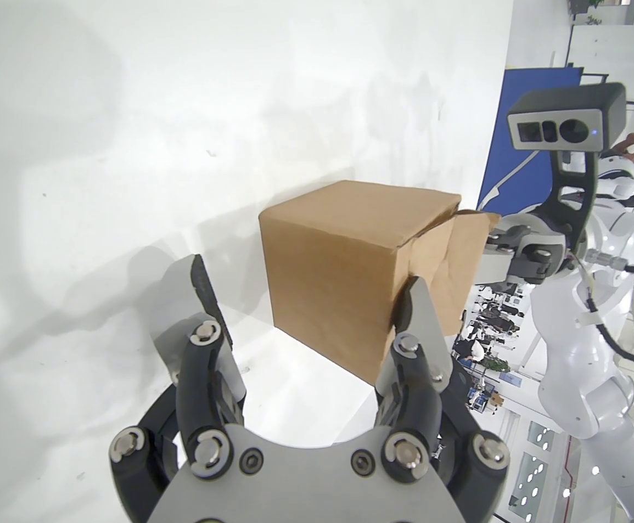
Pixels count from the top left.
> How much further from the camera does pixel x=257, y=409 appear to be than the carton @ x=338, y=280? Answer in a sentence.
Seen from the camera, pixel x=257, y=409 lies further off than the carton @ x=338, y=280 by about 66 mm.
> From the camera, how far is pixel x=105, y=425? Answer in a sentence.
Pixel x=105, y=425 lies at roughly 105 mm from the camera.
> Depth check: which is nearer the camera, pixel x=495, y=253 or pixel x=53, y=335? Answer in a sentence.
For pixel x=495, y=253 versus pixel x=53, y=335, closer to the camera is pixel x=53, y=335.
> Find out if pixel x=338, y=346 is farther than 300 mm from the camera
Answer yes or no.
No
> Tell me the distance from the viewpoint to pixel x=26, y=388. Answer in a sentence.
Along the camera's viewing axis, pixel x=26, y=388 is 80 mm out.
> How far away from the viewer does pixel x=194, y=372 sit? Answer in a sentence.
The depth of pixel x=194, y=372 is 71 mm.
